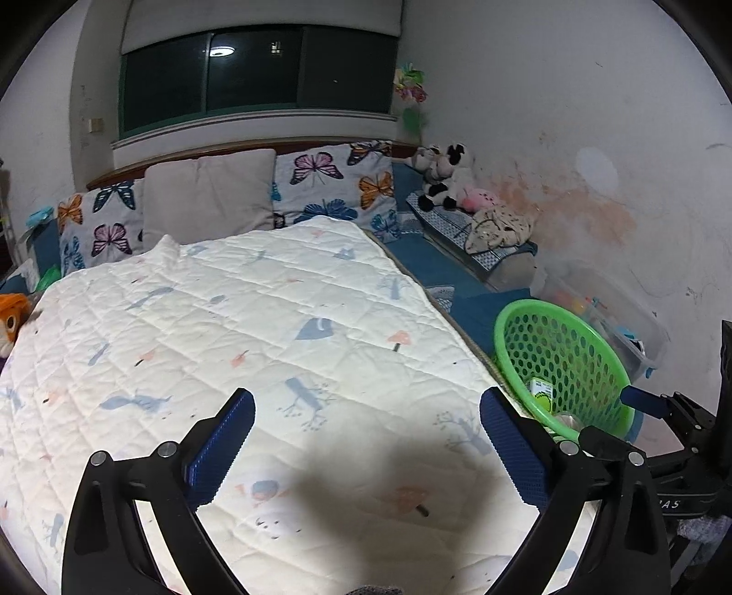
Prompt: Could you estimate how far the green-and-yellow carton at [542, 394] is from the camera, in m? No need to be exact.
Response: 0.41 m

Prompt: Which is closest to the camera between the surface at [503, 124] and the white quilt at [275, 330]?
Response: The white quilt at [275, 330]

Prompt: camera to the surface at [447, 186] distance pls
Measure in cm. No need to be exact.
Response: 120 cm

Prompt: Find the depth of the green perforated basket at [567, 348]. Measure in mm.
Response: 412 mm

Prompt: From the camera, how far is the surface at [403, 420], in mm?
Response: 240 mm

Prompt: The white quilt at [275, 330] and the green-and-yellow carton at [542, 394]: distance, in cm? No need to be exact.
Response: 45 cm

